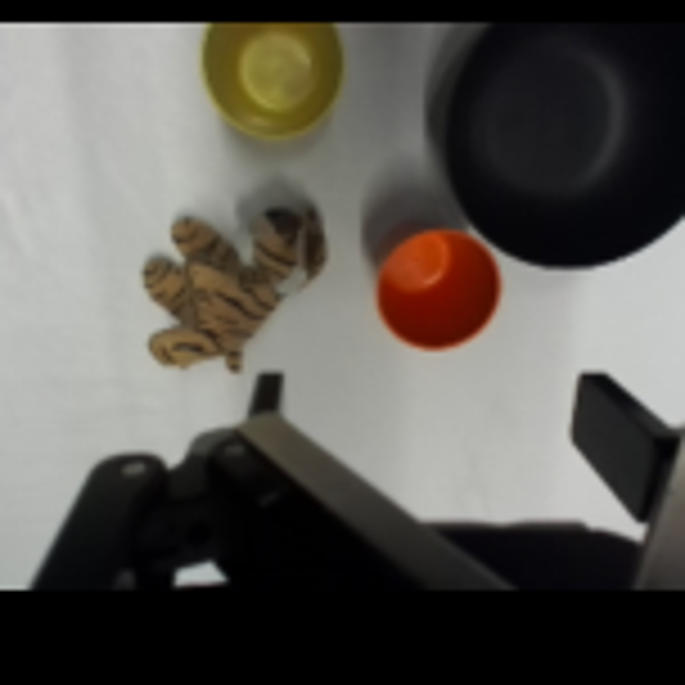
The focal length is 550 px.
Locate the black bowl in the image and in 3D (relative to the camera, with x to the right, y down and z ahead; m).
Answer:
(583, 141), at (0.172, -0.144, 0.389)

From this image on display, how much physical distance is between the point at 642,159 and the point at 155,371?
0.396 m

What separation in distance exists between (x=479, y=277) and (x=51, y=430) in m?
0.368

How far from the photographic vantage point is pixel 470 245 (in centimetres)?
36.0

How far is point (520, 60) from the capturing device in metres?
0.365

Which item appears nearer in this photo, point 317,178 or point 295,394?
point 317,178

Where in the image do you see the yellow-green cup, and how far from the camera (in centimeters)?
(272, 74), 35.7 centimeters

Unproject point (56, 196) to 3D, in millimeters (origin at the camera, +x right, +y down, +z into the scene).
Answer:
(-207, -106, 381)

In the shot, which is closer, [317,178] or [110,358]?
[317,178]

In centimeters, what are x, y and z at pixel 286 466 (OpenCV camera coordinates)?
(-1.0, 2.2, 9.6)

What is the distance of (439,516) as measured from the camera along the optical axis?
0.516 meters

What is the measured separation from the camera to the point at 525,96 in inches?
14.77

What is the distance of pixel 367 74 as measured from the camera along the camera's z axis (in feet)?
1.194

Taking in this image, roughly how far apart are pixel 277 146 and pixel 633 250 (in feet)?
0.825

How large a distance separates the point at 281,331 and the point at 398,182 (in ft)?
0.479

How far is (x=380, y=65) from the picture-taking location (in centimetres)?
36.2

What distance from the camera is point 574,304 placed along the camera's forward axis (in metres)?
0.440

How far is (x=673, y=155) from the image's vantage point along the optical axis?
0.365 metres

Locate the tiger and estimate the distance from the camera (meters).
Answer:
[227, 290], 0.350 meters

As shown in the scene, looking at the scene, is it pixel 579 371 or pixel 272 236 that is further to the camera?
pixel 579 371

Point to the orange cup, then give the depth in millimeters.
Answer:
(439, 290), 413 millimeters
